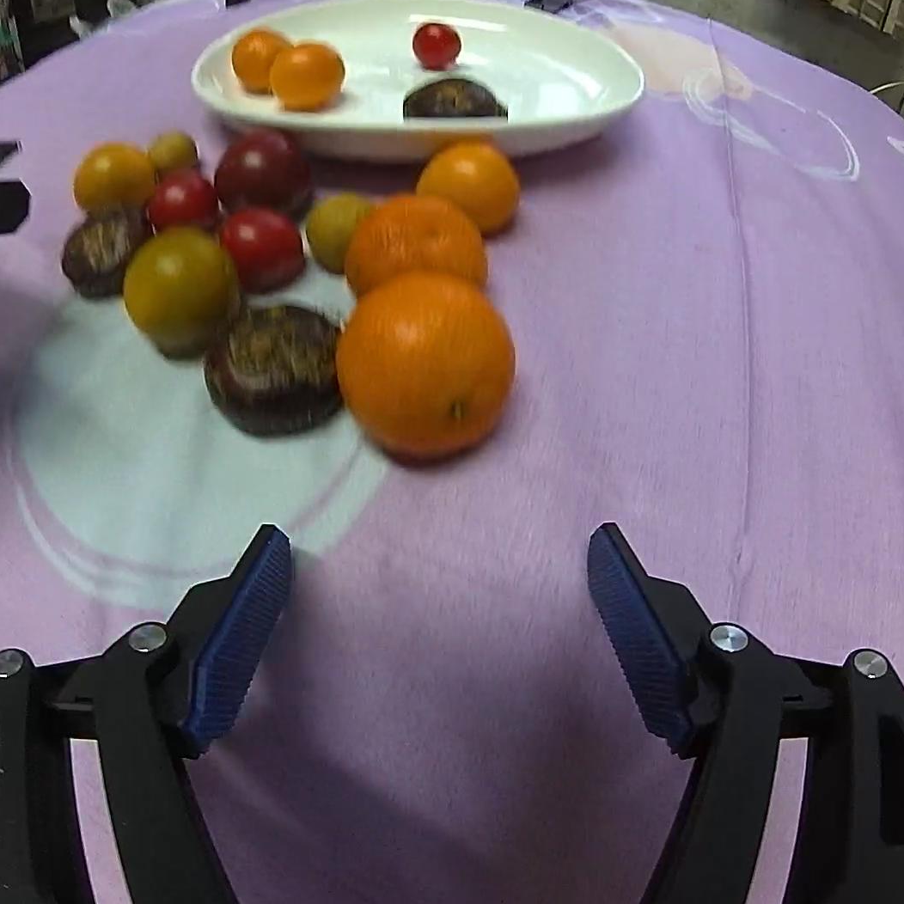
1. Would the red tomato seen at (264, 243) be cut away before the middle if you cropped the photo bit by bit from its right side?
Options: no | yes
no
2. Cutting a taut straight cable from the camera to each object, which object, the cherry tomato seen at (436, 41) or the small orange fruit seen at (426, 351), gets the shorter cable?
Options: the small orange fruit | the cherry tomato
the small orange fruit
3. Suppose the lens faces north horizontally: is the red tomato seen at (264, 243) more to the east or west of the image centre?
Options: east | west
west
